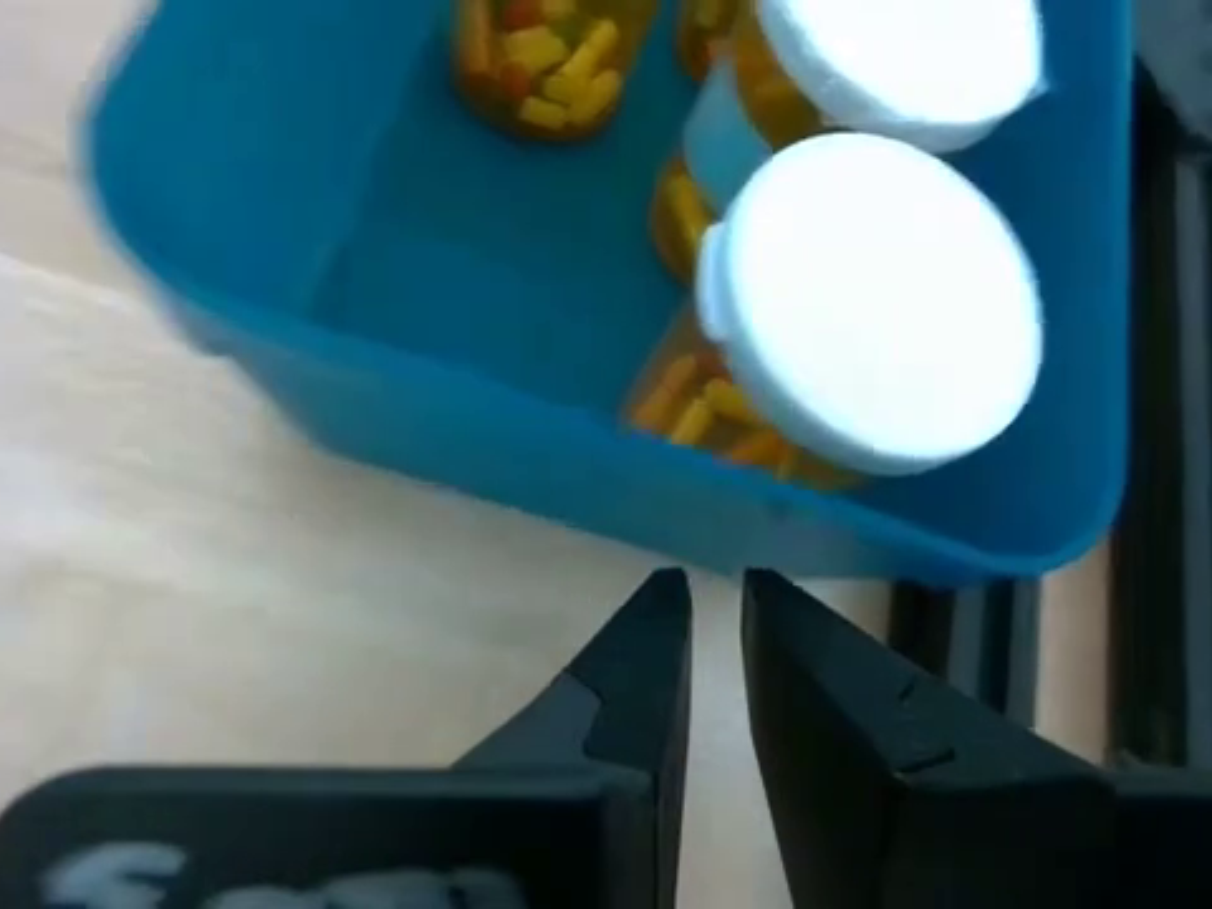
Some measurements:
**Question:** If the gripper were directly over the bottle seen at 544,51 but should be over the smooth round white cap seen at 869,301, which way should it shift to correct the error, left or right?
**Answer:** right

**Question:** In the camera's view, which way would the smooth round white cap seen at 869,301 need to slide to line up with the bottle seen at 544,51: left or right?
**Answer:** left

**Question:** Would it be wrong to say the part of the blue plastic bin seen at 392,253 is in the left half of the picture?
**Answer:** no

**Question:** If both were the same real size, which would look bigger in the photo: the bottle seen at 544,51 or the smooth round white cap seen at 869,301?
**Answer:** the smooth round white cap

**Question:** Which side should I shove the blue plastic bin seen at 392,253 from, left or right, so it slides out of the frame across the closer side edge?
**Answer:** right

**Question:** Suppose one were moved onto the camera's line of sight to the other, both keeping their distances. Which of the smooth round white cap seen at 869,301 or the bottle seen at 544,51 would do the blocking?
**Answer:** the smooth round white cap

